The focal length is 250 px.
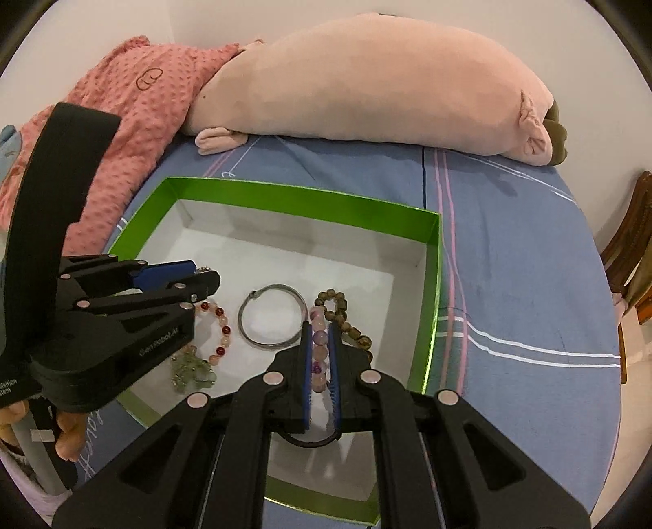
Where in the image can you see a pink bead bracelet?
(319, 349)

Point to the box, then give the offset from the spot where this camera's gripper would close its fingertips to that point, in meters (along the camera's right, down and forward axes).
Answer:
(285, 195), offset (-0.032, -0.094, 0.071)

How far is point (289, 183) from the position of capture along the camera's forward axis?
307 mm

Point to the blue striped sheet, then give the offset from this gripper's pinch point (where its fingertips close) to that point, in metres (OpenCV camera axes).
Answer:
[509,265], offset (0.204, -0.037, 0.090)

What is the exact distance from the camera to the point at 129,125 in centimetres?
27.4

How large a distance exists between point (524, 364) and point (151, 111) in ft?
2.003

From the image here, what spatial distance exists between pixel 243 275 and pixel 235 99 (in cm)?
29.3

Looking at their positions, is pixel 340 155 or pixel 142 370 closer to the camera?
pixel 142 370

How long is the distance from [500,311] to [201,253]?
1.029ft

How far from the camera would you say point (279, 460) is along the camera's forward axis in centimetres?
14.4

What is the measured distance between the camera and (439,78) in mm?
225

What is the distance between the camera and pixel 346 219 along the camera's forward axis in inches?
7.91

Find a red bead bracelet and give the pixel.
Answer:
(217, 330)

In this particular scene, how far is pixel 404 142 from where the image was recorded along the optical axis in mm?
319

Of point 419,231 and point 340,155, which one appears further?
point 340,155

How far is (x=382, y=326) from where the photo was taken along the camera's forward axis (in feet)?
0.649

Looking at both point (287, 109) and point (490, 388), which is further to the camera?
point (287, 109)

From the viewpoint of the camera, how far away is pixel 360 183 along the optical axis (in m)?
0.294

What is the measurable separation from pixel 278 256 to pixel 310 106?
21.5 centimetres

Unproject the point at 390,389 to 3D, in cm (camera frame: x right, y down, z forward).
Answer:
(2.2, 3.9, 6.9)

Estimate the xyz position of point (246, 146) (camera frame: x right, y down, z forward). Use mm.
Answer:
(-126, -198, 370)
